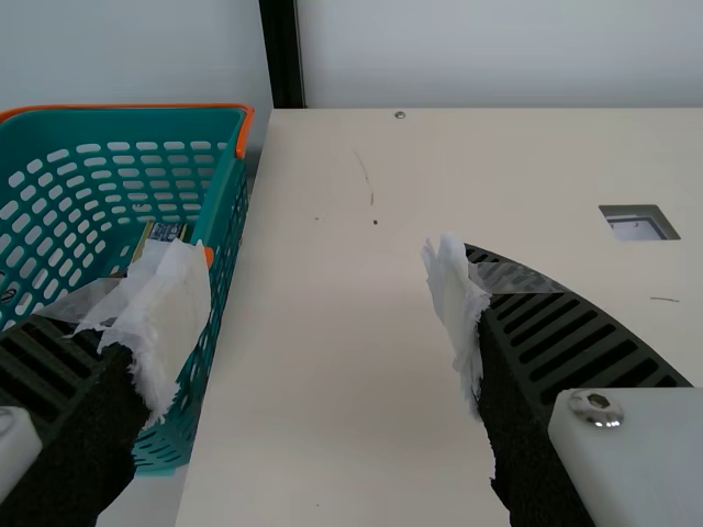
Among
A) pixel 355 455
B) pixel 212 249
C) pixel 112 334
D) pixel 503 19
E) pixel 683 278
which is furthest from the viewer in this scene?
pixel 503 19

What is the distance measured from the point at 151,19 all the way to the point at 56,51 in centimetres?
14.5

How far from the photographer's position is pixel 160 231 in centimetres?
54.3

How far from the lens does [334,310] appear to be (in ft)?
1.162

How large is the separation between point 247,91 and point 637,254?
51.0cm

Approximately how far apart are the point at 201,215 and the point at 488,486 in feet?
0.902

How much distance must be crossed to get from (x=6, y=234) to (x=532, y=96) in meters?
0.662

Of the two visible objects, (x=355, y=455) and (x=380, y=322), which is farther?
(x=380, y=322)

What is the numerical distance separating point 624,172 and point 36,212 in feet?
2.173

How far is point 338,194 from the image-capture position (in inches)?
17.57

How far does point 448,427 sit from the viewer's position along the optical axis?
29.3 cm

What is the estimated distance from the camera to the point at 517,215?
0.427 meters

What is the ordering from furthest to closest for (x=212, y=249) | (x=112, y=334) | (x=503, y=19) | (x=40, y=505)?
(x=503, y=19) → (x=212, y=249) → (x=112, y=334) → (x=40, y=505)

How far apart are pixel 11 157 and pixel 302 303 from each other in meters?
0.361

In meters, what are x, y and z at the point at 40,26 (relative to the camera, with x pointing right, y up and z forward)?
(-0.398, 0.293, 0.543)

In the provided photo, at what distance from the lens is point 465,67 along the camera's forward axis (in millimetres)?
566

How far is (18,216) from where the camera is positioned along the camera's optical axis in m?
0.450

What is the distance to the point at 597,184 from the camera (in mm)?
458

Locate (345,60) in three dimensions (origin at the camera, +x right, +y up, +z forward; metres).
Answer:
(-0.008, 0.259, 0.564)

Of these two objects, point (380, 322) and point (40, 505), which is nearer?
point (40, 505)

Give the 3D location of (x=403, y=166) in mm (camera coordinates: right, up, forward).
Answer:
(58, 100, 478)

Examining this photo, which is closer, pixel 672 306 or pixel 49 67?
pixel 672 306

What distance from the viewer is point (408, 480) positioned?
27.2 centimetres
